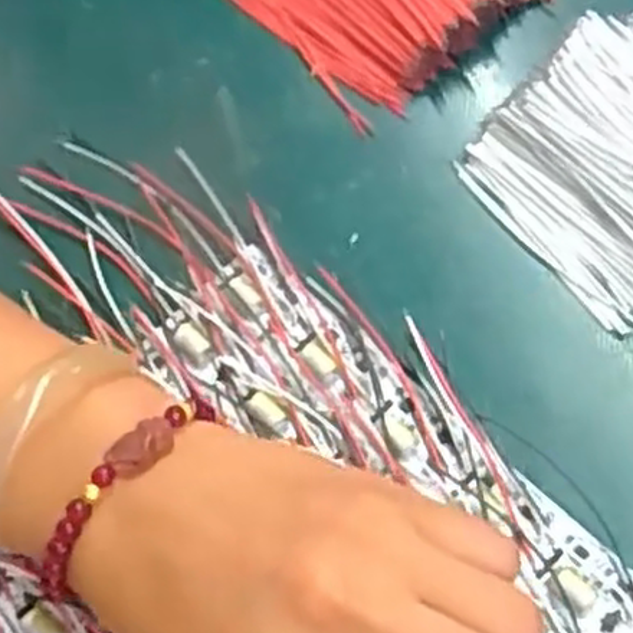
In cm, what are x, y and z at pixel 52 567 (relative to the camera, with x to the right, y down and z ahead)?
(-6.7, 6.4, 25.5)

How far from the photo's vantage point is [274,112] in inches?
14.31

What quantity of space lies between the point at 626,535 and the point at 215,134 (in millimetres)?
198

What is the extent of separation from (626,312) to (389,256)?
0.268ft

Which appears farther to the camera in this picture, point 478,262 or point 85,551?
point 478,262

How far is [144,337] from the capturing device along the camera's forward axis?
1.082 feet

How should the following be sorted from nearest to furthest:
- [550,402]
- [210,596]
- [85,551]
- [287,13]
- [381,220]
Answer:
[210,596] → [85,551] → [550,402] → [381,220] → [287,13]

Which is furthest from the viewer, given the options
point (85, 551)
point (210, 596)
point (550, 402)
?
point (550, 402)

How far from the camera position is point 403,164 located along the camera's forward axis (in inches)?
13.66

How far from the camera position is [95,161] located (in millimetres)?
361

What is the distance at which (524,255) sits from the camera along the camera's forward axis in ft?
1.07

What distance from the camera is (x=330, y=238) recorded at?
34.0cm

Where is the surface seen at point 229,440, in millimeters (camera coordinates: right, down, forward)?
(-23, 33, 265)

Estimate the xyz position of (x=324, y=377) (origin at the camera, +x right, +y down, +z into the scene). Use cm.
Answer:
(0.3, 2.0, 31.4)

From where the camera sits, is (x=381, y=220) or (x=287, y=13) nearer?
(x=381, y=220)

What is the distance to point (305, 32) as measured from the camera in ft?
1.22

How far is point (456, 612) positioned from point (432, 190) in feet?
0.54

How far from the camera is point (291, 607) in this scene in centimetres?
21.0

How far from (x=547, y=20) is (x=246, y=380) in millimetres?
182

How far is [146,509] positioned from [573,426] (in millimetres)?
133

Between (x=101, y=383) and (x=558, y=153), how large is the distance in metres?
0.17

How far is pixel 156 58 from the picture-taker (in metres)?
0.38
